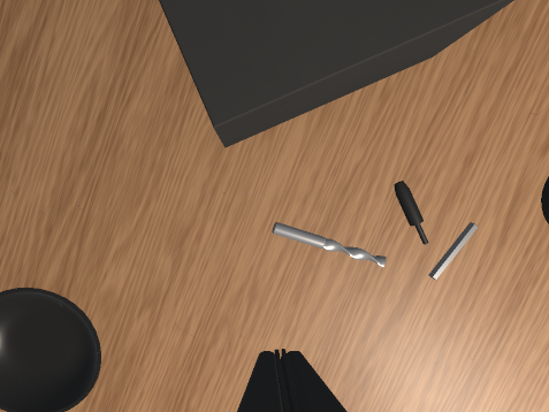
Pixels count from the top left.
[INFO] the box near (317, 24) camera distance: 6.6 inches
[INFO] the surface at (342, 279) z-depth: 10.5 inches
[INFO] the bowl near (31, 352) range from camera: 9.7 inches
[INFO] camera-to-plug near (410, 208) distance: 10.1 inches
[INFO] the surface at (85, 376) camera depth: 9.5 inches
[INFO] true distance the plug near (410, 208) to the bowl near (31, 352): 12.1 inches
[INFO] the surface at (32, 276) depth value: 9.7 inches
